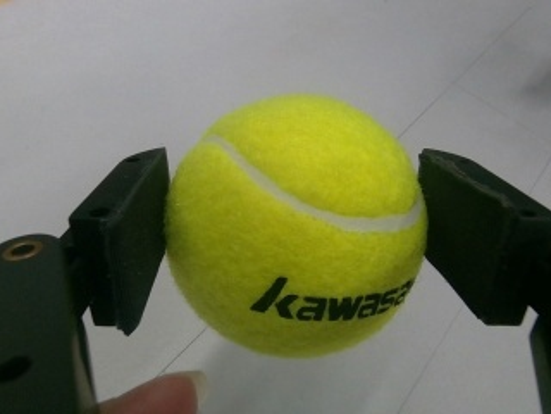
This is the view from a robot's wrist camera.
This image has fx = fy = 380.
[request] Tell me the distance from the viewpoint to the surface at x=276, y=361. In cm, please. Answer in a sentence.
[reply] From the lens, the surface at x=276, y=361 is about 17.9 cm away.
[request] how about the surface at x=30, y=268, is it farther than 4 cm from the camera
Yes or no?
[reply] Yes.
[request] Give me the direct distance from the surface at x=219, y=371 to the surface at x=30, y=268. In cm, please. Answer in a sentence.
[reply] A string stretched from the surface at x=219, y=371 to the surface at x=30, y=268 would measure 12.6 cm.
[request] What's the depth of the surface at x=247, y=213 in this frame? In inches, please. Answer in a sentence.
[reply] The estimated depth of the surface at x=247, y=213 from the camera is 2.7 in.
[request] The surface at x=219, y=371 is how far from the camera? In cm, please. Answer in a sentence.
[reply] From where the picture was taken, the surface at x=219, y=371 is about 17.3 cm away.
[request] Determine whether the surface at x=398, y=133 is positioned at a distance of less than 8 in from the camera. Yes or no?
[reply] No.
